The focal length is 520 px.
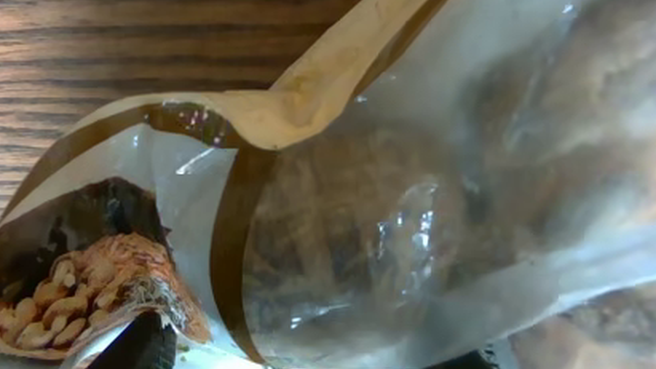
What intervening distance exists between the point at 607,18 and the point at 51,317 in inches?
3.71

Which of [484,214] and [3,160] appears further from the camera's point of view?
[3,160]

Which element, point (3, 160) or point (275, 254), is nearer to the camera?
point (275, 254)

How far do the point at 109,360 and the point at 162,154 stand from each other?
30 mm

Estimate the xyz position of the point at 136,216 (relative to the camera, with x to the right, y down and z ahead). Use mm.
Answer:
(-30, 5, 78)

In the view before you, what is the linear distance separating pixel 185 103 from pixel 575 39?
2.21 inches

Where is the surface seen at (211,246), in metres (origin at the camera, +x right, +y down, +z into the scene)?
(-0.018, 0.009, 0.078)

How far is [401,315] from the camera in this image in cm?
8.1

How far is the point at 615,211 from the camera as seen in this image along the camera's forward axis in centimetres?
7.9

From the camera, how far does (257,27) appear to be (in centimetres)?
8.4

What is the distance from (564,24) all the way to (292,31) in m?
0.040

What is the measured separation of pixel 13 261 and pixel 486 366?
0.248 ft

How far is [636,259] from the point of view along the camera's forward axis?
0.270ft

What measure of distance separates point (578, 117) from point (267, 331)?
0.056 meters

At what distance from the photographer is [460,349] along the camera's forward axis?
0.081 m

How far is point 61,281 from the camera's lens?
8.0 cm

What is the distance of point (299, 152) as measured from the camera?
0.077m

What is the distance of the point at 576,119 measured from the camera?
0.076m

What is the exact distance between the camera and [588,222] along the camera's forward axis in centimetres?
7.9

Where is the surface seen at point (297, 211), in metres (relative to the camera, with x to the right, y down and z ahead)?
(-0.005, 0.004, 0.078)
